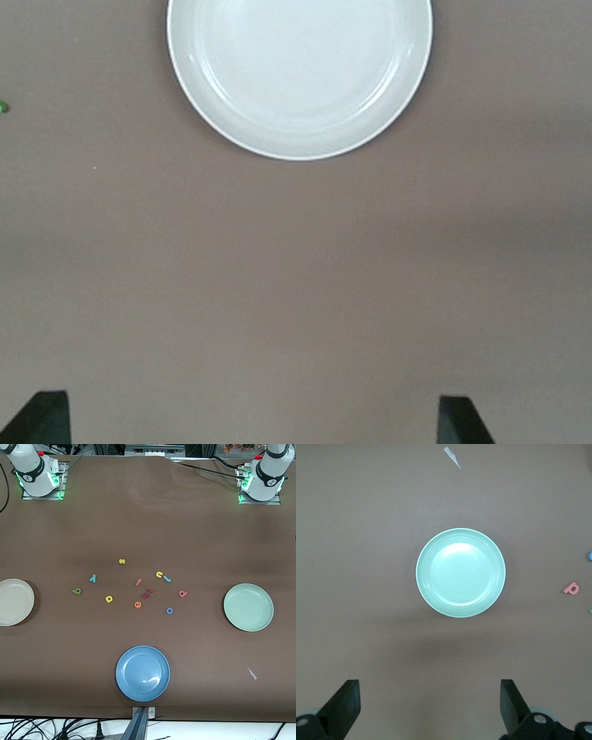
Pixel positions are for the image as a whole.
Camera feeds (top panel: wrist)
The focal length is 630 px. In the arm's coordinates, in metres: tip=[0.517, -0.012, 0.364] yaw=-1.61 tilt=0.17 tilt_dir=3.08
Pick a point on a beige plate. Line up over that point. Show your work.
Beige plate: pixel (297, 26)
Spot straight below the gripper: (284, 131)
Error right in the image ≈ 0.012 m
Error up in the image ≈ 0.082 m
Image right, in the arm's axes = (cos(yaw), sin(yaw)) = (cos(-1.61), sin(-1.61)) = (-0.039, -0.999)
Image up, in the arm's axes = (-sin(yaw), cos(yaw)) = (0.999, -0.039)
Move = error right · image right + error up · image up = 0.012 · (-0.039, -0.999) + 0.082 · (0.999, -0.039) = (0.081, -0.015) m
Goal = tip + move = (0.517, -0.012) + (0.081, -0.015) = (0.598, -0.027) m
Length of the move = √(0.081² + (-0.015)²) = 0.082 m
Lined up before moving (within 0.02 m)? 0.082 ≥ 0.02, so no
